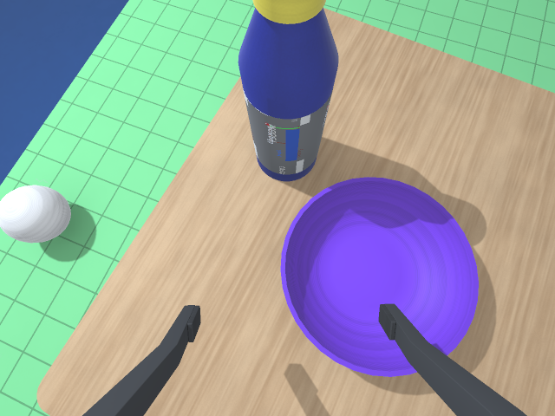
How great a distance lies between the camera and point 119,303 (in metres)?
0.22

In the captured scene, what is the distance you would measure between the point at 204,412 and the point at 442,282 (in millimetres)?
186

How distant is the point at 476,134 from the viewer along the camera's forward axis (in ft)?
0.84

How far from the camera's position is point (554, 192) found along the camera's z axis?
240mm

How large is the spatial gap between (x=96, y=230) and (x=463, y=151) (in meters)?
0.31

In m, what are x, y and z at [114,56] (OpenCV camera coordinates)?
(-0.157, -0.146, 0.289)

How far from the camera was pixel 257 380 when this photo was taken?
0.679 feet

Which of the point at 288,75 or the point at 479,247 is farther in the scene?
the point at 479,247

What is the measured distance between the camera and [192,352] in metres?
0.21

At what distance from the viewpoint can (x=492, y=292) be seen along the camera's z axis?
0.721 feet

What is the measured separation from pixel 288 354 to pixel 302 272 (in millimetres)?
58

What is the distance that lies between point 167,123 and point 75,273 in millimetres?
143

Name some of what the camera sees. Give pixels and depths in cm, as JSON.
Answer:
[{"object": "ball", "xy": [34, 213], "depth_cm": 20.5}, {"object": "bowl", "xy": [374, 265], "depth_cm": 22.3}, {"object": "bottle", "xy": [288, 83], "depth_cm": 13.9}]

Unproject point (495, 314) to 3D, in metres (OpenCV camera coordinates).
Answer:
(0.157, 0.077, 0.216)

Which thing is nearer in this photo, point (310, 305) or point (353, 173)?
point (310, 305)

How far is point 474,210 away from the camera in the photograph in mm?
238

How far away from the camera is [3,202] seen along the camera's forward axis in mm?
205
